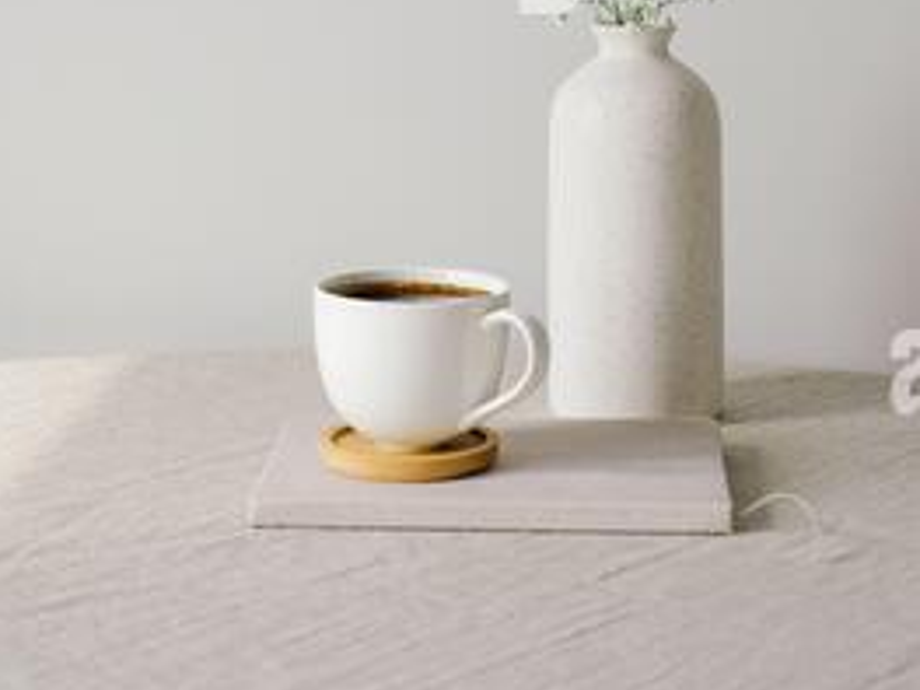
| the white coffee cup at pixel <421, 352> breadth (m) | 0.11 |
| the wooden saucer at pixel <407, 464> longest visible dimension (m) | 0.08 |
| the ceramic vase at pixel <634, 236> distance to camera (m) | 1.56 |
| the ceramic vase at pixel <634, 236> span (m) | 0.20 |
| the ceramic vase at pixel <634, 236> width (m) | 0.09 |
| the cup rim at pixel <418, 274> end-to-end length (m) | 0.09 |
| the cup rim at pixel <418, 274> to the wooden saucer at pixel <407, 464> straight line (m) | 0.11 |
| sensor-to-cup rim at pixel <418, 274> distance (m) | 1.49 |
